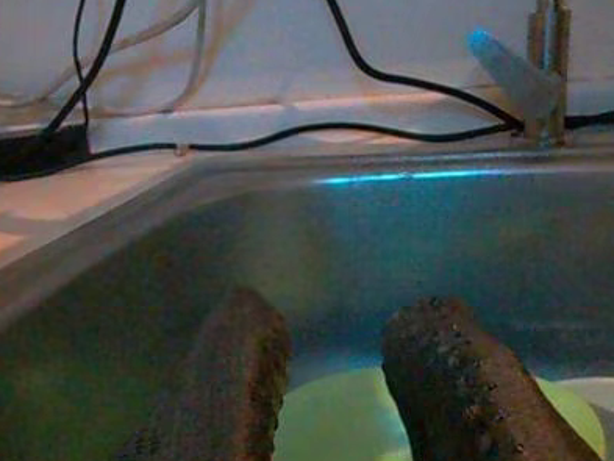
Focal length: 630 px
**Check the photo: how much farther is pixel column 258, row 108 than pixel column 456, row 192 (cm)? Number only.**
11.1

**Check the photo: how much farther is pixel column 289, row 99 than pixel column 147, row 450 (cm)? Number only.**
47.8

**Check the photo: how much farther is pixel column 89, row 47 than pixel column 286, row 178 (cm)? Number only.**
9.8

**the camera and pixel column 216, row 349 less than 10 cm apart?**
Yep.

